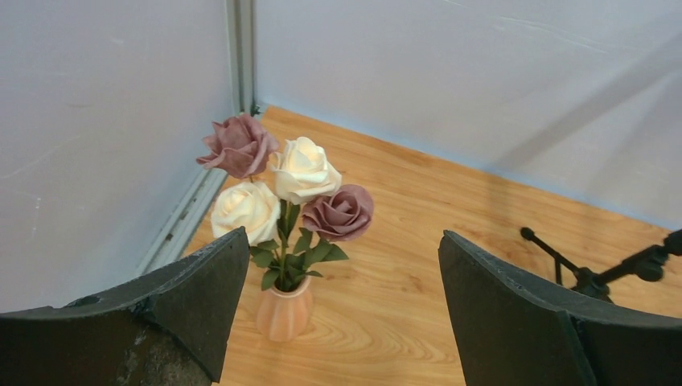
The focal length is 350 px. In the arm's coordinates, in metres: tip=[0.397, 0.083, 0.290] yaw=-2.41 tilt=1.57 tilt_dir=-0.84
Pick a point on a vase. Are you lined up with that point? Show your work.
Vase: at (285, 307)
Spot straight below the gripper: (298, 375)
Offset right in the image ≈ -0.022 m
Offset up in the image ≈ 0.031 m
Image right, in the arm's axes = (cos(yaw), sin(yaw)) = (cos(-2.41), sin(-2.41)) = (-0.744, -0.668)
Image up, in the arm's axes = (-sin(yaw), cos(yaw)) = (0.668, -0.744)
Move = offset right × image right + offset up × image up = -0.022 × (-0.744, -0.668) + 0.031 × (0.668, -0.744) = (0.037, -0.008) m
Target = tip + move = (0.397, 0.083) + (0.037, -0.008) = (0.434, 0.075) m
Length of the move = √(0.037² + (-0.008)²) = 0.038 m
Lined up (within 0.02 m)? 0.038 ≥ 0.02, so no
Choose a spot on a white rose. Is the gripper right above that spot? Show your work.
White rose: at (306, 176)
Spot straight below the gripper: (298, 375)
Offset right in the image ≈ -0.017 m (measured parallel to the ground, though from here the point appears right of the landing spot)
Offset up in the image ≈ 0.072 m
Image right, in the arm's axes = (cos(yaw), sin(yaw)) = (cos(-2.41), sin(-2.41)) = (-0.744, -0.668)
Image up, in the arm's axes = (-sin(yaw), cos(yaw)) = (0.668, -0.744)
Move = offset right × image right + offset up × image up = -0.017 × (-0.744, -0.668) + 0.072 × (0.668, -0.744) = (0.061, -0.042) m
Target = tip + move = (0.397, 0.083) + (0.061, -0.042) = (0.458, 0.041) m
Length of the move = √(0.061² + (-0.042)²) = 0.074 m
Lined up (within 0.02 m)? 0.074 ≥ 0.02, so no
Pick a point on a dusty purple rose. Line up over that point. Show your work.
Dusty purple rose: at (337, 215)
Spot straight below the gripper: (298, 375)
Offset right in the image ≈ 0.005 m
Offset up in the image ≈ 0.052 m
Image right, in the arm's axes = (cos(yaw), sin(yaw)) = (cos(-2.41), sin(-2.41)) = (-0.744, -0.668)
Image up, in the arm's axes = (-sin(yaw), cos(yaw)) = (0.668, -0.744)
Move = offset right × image right + offset up × image up = 0.005 × (-0.744, -0.668) + 0.052 × (0.668, -0.744) = (0.031, -0.042) m
Target = tip + move = (0.397, 0.083) + (0.031, -0.042) = (0.428, 0.041) m
Length of the move = √(0.031² + (-0.042)²) = 0.052 m
Lined up to begin with (within 0.02 m)? 0.052 ≥ 0.02, so no
